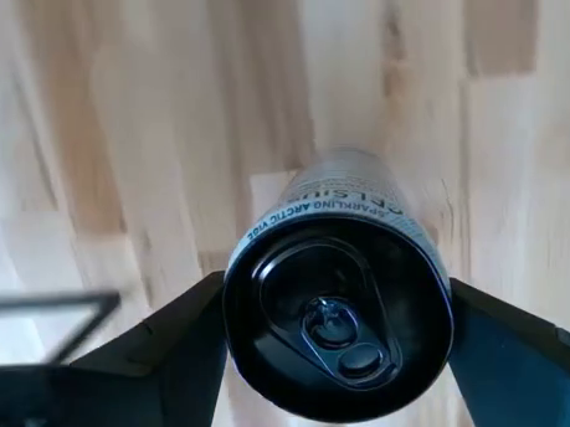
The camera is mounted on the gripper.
Question: Before I do anything, I need to know how wide the tall can at column 338, row 294 is. Give it in centimeters. Format: JSON
Answer: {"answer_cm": 5.5}

Question: How far back from the lens is the tall can at column 338, row 294? Give it in centimeters. Format: JSON
Answer: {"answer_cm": 9.1}

